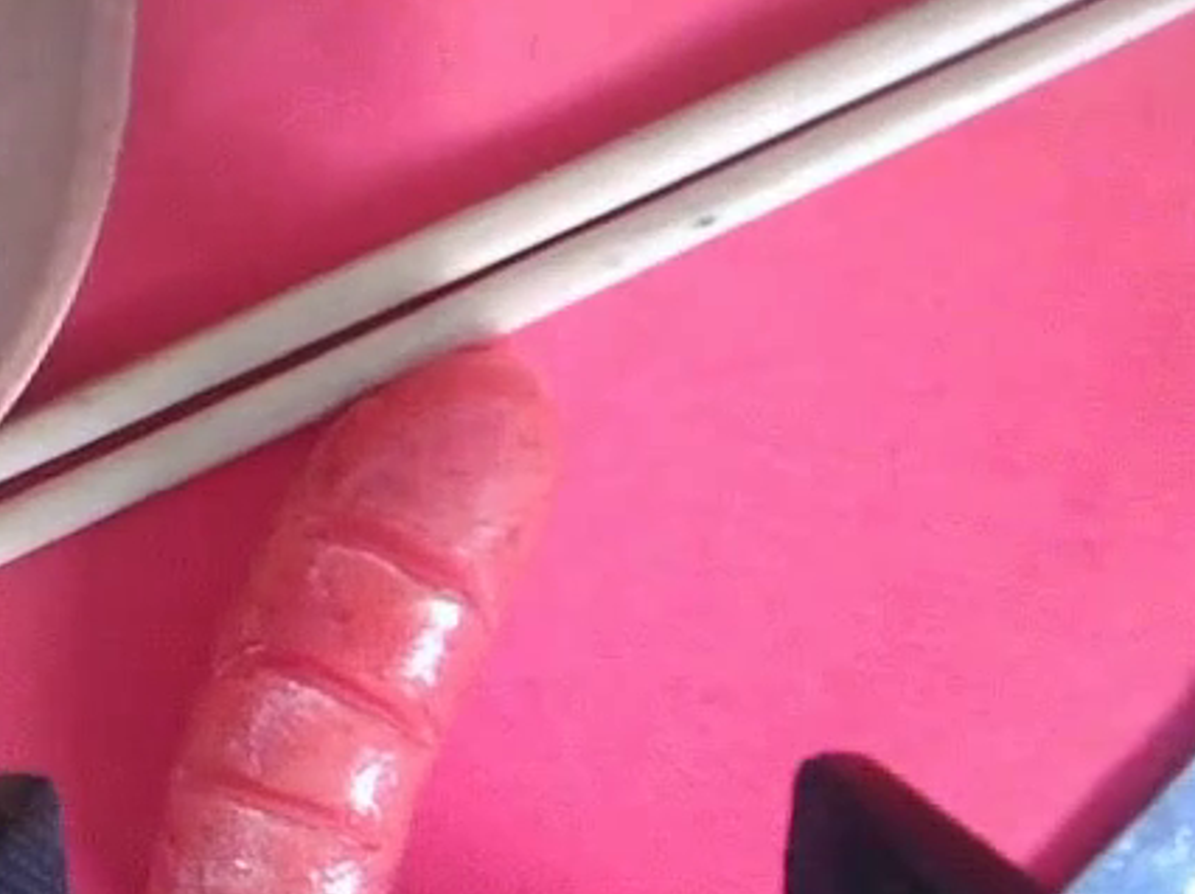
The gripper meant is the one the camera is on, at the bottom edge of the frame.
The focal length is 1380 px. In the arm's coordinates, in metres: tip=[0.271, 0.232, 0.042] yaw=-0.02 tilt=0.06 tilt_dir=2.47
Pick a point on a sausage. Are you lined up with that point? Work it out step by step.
Sausage: at (329, 704)
Going straight down, the gripper lands at: (432, 696)
Gap right in the image ≈ -0.011 m
Gap up in the image ≈ 0.000 m
Image right, in the arm's axes = (cos(yaw), sin(yaw)) = (cos(-0.02), sin(-0.02)) = (1.000, -0.020)
Image up, in the arm's axes = (-sin(yaw), cos(yaw)) = (0.020, 1.000)
Move = gap right × image right + gap up × image up = -0.011 × (1.000, -0.020) + 0.000 × (0.020, 1.000) = (-0.011, 0.000) m
Goal = tip + move = (0.271, 0.232) + (-0.011, 0.000) = (0.260, 0.232) m
Length of the move = √((-0.011)² + 0.000²) = 0.011 m
Lined up (within 0.02 m)? 0.011 < 0.02, so yes
